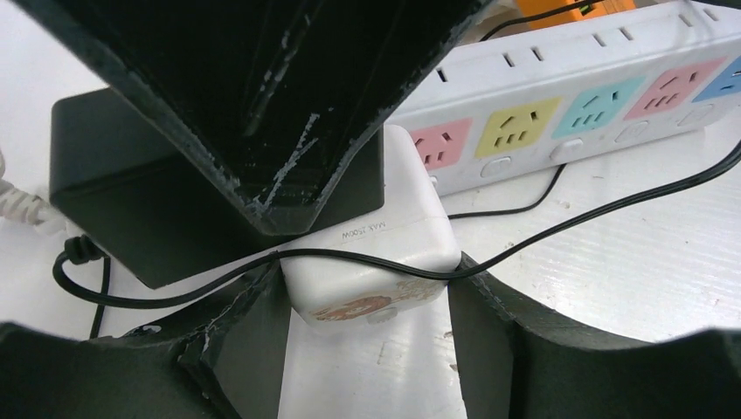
Which way — left or right — should the gripper slide to line up with the black power adapter?
A: right
B: left
B

which way should the gripper go, right or left, to line up with the long white power strip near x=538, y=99?
A: left
B: right
B

What is the depth of the long white power strip relative to the black power adapter, as seen from the camera: farther or closer?
A: farther
B: closer
A

Hey, in this wrist-cam shot, is the black power adapter down or up from the long white power strip?
A: down
B: up
A

